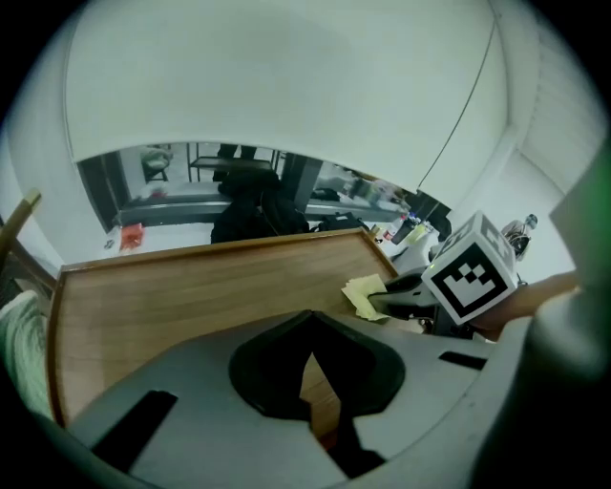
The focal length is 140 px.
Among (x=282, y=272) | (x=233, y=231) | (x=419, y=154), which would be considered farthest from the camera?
(x=419, y=154)

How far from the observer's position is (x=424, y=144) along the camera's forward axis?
569 millimetres

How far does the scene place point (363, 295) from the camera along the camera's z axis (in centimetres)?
22.1

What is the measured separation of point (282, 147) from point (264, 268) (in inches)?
15.09

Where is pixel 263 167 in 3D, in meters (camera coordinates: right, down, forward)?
(-0.373, -0.628, 1.099)

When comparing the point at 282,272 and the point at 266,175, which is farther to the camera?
the point at 266,175

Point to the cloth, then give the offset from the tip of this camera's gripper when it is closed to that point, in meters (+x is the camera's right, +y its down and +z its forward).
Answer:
(366,294), offset (0.086, 0.032, 0.110)

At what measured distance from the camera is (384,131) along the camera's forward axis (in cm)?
45.7

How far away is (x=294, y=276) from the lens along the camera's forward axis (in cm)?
21.6

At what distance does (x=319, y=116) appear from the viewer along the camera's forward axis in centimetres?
35.8

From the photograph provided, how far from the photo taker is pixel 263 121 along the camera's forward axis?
1.051ft

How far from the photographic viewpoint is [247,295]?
0.569 ft

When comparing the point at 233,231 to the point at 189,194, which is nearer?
the point at 233,231

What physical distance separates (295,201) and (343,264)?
0.447 metres

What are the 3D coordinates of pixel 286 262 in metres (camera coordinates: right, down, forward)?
(-0.035, 0.031, 0.227)

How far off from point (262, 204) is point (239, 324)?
470mm

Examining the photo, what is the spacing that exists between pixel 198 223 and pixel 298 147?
52.0 cm

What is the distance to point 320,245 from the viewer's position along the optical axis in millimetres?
275
